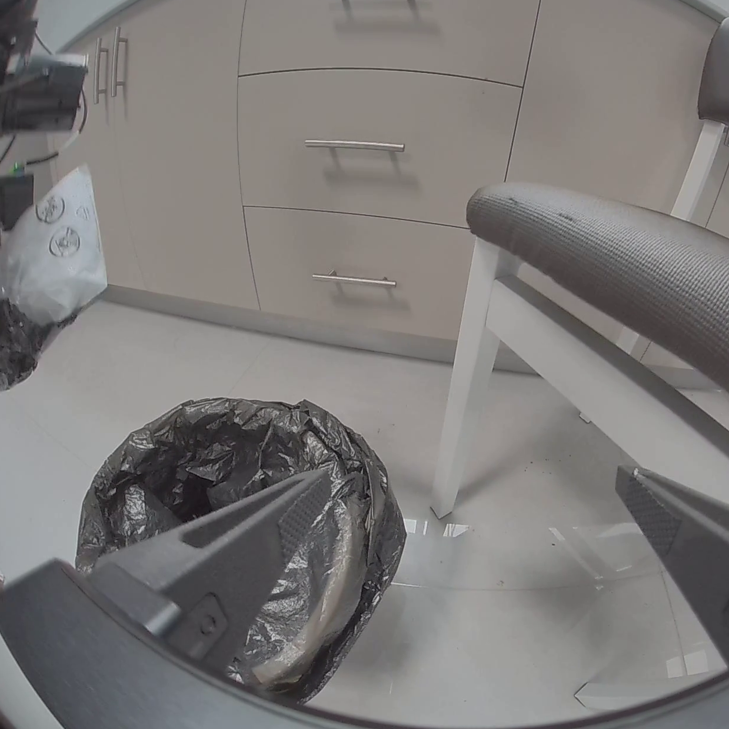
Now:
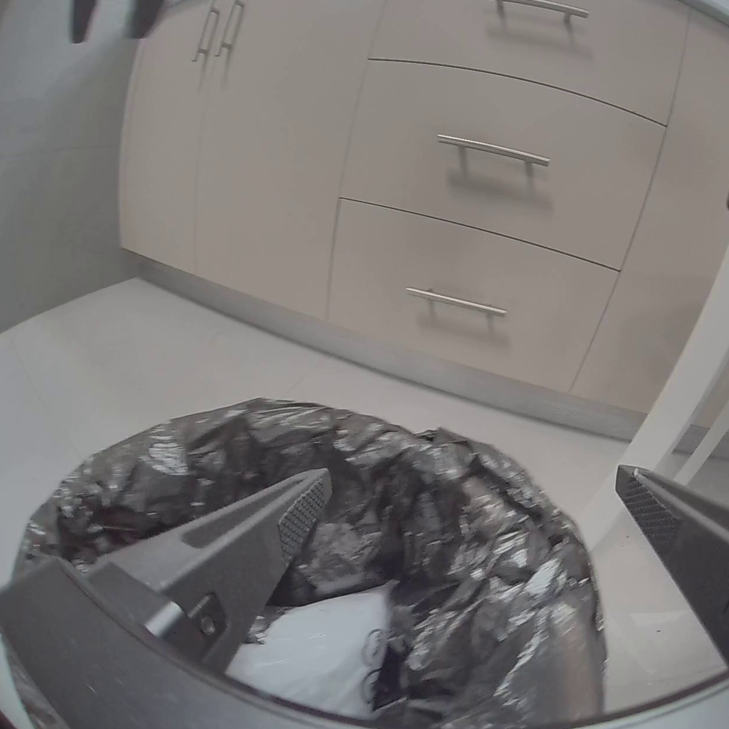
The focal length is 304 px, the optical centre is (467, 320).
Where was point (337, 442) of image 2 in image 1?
[235, 419]
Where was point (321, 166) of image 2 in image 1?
[222, 181]
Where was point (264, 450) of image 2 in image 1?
[195, 429]
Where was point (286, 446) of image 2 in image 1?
[207, 424]
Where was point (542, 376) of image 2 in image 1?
[445, 330]
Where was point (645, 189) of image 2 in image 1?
[506, 153]
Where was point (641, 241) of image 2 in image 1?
hidden
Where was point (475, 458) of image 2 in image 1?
[309, 419]
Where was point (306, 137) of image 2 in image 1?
[204, 158]
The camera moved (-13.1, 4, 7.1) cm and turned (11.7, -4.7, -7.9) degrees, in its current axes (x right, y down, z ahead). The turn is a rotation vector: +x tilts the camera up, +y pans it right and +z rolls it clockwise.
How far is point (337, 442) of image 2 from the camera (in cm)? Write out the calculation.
Same point in image 1: (235, 419)
Lens distortion: too large to triangulate
Depth ≈ 14.4 cm
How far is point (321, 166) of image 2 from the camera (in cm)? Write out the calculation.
Same point in image 1: (222, 181)
Lens distortion: too large to triangulate
Depth ≈ 42.8 cm
